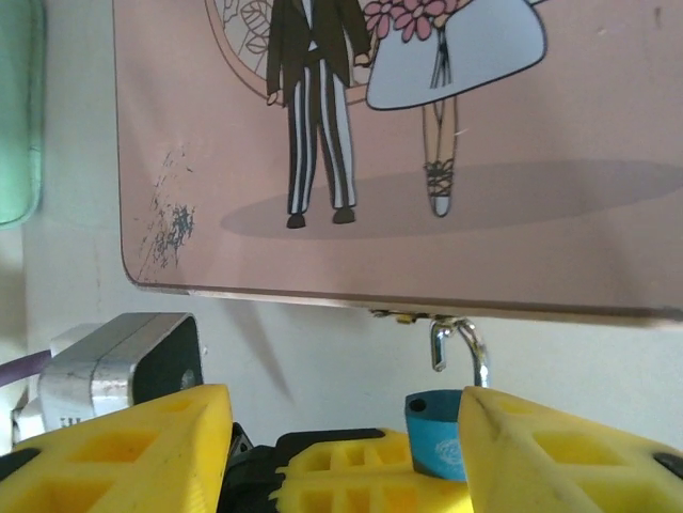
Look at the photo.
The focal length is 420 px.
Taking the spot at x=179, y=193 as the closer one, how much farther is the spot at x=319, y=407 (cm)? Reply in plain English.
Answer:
The depth gap between the spot at x=179, y=193 and the farther spot at x=319, y=407 is 7.7 centimetres.
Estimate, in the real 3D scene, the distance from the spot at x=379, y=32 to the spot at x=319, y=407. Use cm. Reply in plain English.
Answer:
The estimated distance from the spot at x=319, y=407 to the spot at x=379, y=32 is 17.9 centimetres.
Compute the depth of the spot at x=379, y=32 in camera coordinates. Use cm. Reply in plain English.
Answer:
The distance between the lens and the spot at x=379, y=32 is 9.0 centimetres.
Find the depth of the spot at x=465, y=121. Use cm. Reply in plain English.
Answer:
In camera coordinates, the spot at x=465, y=121 has a depth of 7.8 centimetres.
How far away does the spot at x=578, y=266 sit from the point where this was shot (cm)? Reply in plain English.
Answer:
From the lens, the spot at x=578, y=266 is about 6.8 centimetres away.
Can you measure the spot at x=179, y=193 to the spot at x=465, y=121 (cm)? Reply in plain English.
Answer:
A straight line from the spot at x=179, y=193 to the spot at x=465, y=121 would be 9.8 centimetres long.
